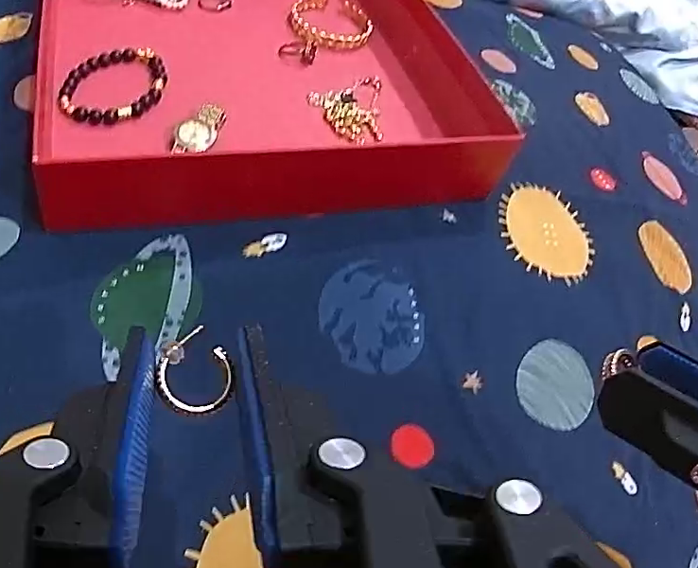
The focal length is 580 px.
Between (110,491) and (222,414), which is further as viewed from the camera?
(222,414)

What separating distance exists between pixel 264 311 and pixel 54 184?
0.339ft

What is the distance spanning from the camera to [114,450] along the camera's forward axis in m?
0.079

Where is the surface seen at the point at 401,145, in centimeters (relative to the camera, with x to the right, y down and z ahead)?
(2.5, -6.1, 25.8)

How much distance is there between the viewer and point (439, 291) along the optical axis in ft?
0.927

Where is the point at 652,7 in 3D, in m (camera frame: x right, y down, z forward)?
(0.384, -0.295, 0.570)

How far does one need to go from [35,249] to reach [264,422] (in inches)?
7.43

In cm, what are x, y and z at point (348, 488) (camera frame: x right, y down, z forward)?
(0.1, 2.8, 7.9)

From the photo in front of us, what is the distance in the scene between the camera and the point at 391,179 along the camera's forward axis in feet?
0.911

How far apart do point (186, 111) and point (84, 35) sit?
0.094m

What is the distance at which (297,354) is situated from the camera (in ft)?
0.800

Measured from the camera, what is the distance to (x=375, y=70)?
36.8 centimetres

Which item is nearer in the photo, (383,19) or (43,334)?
(43,334)

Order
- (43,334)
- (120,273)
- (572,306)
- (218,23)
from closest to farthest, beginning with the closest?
(43,334)
(120,273)
(572,306)
(218,23)

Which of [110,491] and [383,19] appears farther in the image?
[383,19]

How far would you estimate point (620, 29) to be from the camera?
55.8cm

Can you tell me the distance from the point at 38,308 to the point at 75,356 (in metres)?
0.028

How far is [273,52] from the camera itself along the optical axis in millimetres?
351

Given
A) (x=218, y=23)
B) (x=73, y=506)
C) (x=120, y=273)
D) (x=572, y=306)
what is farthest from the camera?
(x=218, y=23)

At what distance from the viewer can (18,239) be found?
22.8 cm

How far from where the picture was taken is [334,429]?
93 mm

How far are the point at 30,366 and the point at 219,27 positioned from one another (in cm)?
25.5

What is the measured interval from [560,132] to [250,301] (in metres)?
0.273
